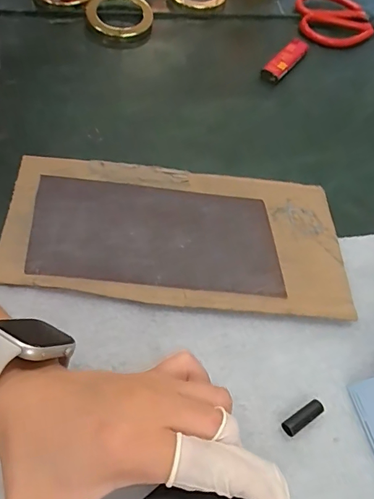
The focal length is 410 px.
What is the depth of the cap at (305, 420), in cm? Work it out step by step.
Edge pixels: (284, 432), (321, 402)
Physical size: about 3.1 cm
Size in pixels = sqrt((321 - 284)^2 + (432 - 402)^2) = 48 px
Distance from the camera = focal length * physical size / size in pixels = 410 * 3.1 / 48 = 26.5 cm
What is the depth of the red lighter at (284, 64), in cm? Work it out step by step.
Edge pixels: (264, 80), (304, 40)
Physical size: about 6.5 cm
Size in pixels = sqrt((304 - 264)^2 + (80 - 40)^2) = 57 px
Distance from the camera = focal length * physical size / size in pixels = 410 * 6.5 / 57 = 46.8 cm
